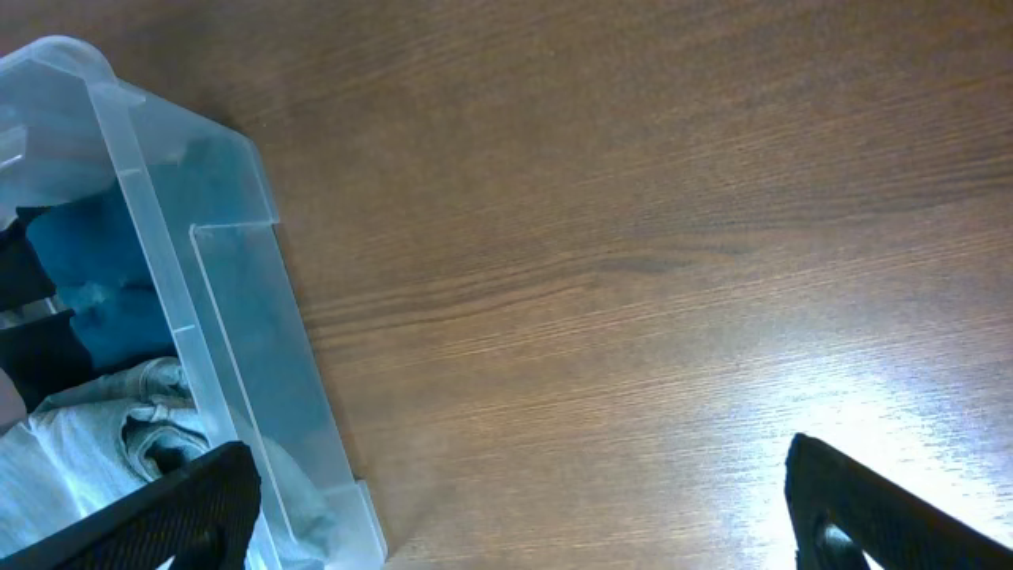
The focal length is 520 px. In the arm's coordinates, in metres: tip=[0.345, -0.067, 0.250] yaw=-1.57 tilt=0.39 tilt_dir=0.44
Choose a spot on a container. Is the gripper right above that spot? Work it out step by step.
Container: at (54, 132)
Going straight down, the gripper lands at: (568, 306)
Offset right in the picture ≈ -0.299 m
Offset up in the picture ≈ 0.105 m
Picture right, in the arm's axes = (cos(yaw), sin(yaw)) = (cos(-1.57), sin(-1.57)) = (0.001, -1.000)
Picture up, in the arm's axes = (-sin(yaw), cos(yaw)) = (1.000, 0.001)
Move = offset right * picture right + offset up * picture up = -0.299 * (0.001, -1.000) + 0.105 * (1.000, 0.001) = (0.105, 0.299) m
Target = tip + move = (0.345, -0.067) + (0.105, 0.299) = (0.450, 0.232) m
Length of the move = sqrt(0.105^2 + 0.299^2) = 0.317 m
Lined up (within 0.02 m)? 0.317 >= 0.02, so no
